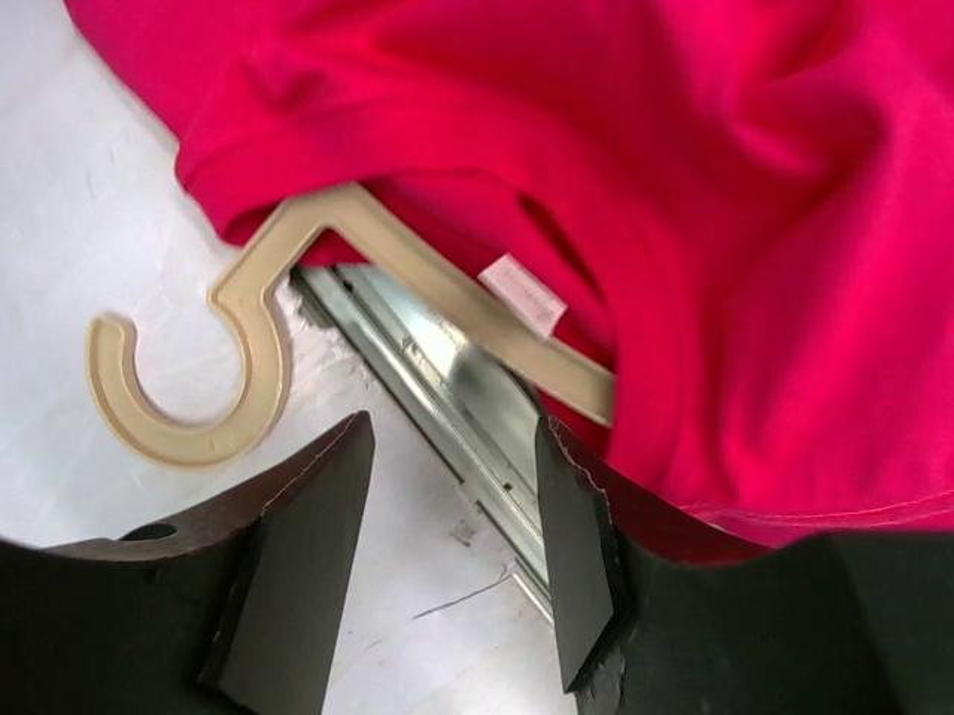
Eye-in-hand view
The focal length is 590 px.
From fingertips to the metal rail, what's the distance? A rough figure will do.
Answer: roughly 6 centimetres
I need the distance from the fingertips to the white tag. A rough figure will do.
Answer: roughly 5 centimetres
